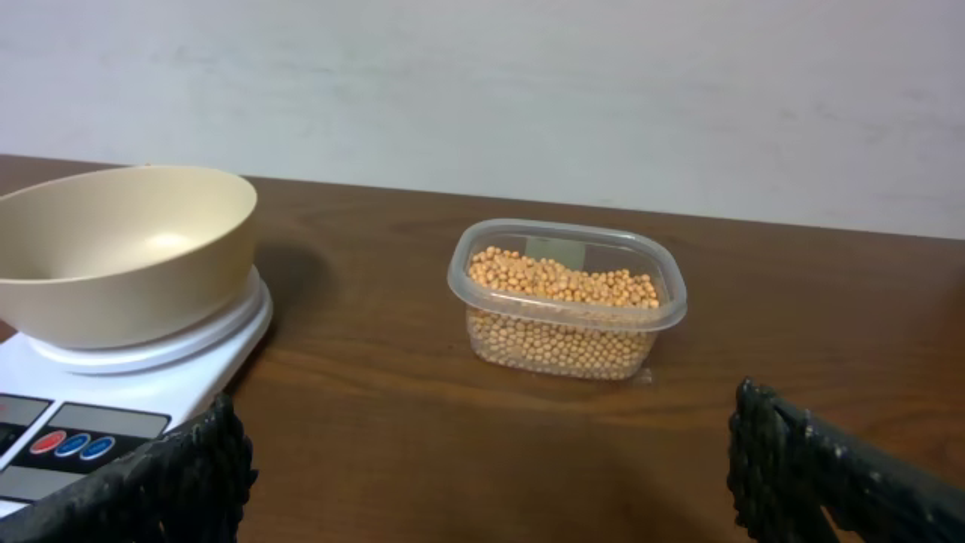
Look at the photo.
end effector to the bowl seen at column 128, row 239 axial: 27 centimetres
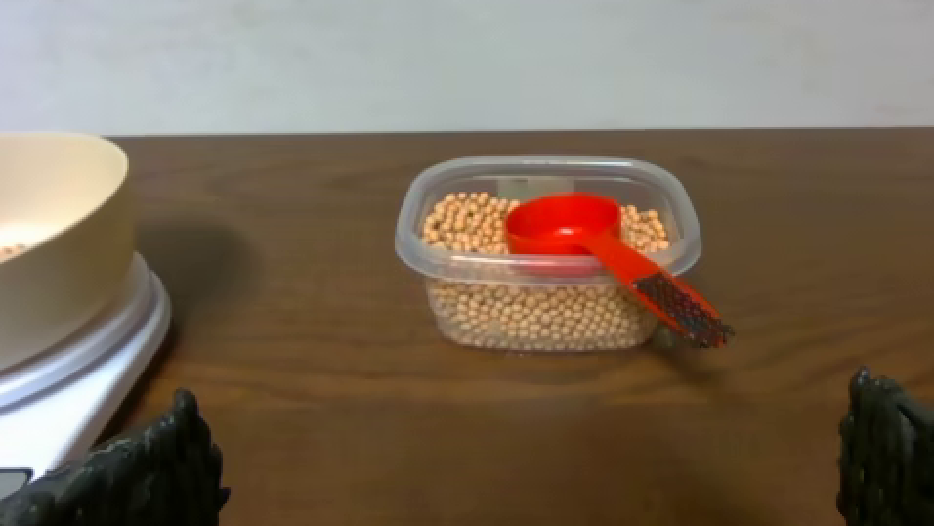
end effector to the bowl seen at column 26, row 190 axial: 26 centimetres
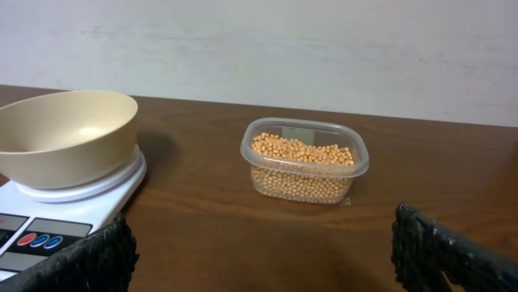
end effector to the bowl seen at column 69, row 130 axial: 27 centimetres
